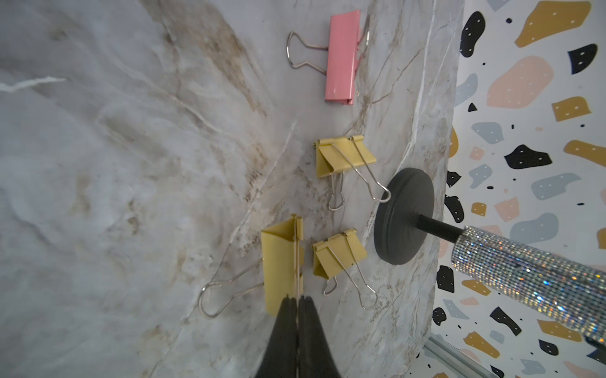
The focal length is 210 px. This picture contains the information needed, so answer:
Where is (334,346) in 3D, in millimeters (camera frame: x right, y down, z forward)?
(39, 163, 232)

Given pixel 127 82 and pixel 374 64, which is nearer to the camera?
pixel 127 82

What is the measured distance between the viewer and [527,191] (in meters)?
0.302

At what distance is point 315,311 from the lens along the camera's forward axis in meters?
0.083

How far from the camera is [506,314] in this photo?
37.0cm

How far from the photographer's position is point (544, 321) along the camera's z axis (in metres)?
0.331

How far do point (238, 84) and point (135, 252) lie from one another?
0.320 ft

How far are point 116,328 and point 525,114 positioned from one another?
0.457 m

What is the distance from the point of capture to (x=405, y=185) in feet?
0.748

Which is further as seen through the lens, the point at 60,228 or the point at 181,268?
the point at 181,268

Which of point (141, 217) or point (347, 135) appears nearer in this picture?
point (141, 217)

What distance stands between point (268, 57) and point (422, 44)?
0.191 meters

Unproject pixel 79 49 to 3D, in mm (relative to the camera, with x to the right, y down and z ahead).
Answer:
(-84, -50, 82)

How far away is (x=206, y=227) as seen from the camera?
12.4 cm

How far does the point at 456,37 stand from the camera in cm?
26.8

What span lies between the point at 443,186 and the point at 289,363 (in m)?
0.364

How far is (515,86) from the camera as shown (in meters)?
0.281
